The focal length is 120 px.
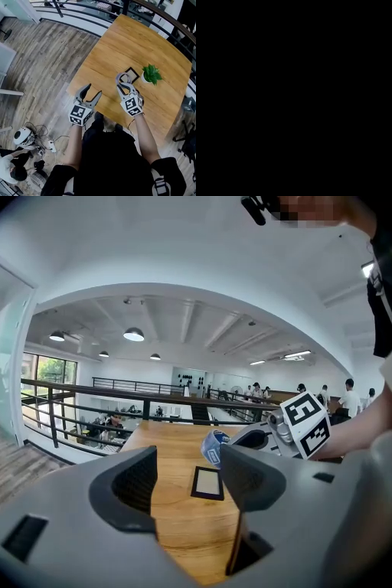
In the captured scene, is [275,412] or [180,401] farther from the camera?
[180,401]

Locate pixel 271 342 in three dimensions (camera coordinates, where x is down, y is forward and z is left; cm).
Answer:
(-212.9, 427.1, -323.8)

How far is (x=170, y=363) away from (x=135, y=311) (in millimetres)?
3199

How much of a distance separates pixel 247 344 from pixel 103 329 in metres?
6.743

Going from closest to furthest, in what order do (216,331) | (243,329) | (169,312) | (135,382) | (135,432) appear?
(135,432), (169,312), (243,329), (216,331), (135,382)

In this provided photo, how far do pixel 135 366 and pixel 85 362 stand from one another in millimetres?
3039

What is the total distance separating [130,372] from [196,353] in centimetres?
387.0

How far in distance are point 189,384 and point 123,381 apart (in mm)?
3833

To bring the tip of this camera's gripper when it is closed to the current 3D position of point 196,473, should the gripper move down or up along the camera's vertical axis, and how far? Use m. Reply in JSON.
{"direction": "down", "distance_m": 0.277}

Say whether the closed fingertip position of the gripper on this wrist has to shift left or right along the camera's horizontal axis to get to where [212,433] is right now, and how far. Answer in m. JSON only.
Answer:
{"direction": "right", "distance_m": 0.035}

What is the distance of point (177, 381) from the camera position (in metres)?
6.372

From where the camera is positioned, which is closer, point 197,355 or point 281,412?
point 281,412

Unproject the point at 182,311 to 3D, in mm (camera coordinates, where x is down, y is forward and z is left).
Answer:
(-2766, 3502, 434)

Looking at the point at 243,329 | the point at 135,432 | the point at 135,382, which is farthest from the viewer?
the point at 135,382

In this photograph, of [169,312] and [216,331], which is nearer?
[169,312]

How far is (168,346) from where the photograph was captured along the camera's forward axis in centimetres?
594.6

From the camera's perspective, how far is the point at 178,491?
32.0 cm

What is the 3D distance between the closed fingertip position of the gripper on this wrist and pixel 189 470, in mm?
434

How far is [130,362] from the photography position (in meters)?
5.832

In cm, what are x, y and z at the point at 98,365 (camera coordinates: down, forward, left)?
(-159.9, 553.8, 583.4)

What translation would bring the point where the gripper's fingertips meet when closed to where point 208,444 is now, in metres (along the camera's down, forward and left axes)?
(0.058, 0.121, -0.024)

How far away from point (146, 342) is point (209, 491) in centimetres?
680.2

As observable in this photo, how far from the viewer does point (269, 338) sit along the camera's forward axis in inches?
158.55

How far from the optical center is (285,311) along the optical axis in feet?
4.006

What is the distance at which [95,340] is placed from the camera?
12.347 feet

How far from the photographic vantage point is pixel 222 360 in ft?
21.231

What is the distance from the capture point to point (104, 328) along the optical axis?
399.0 cm
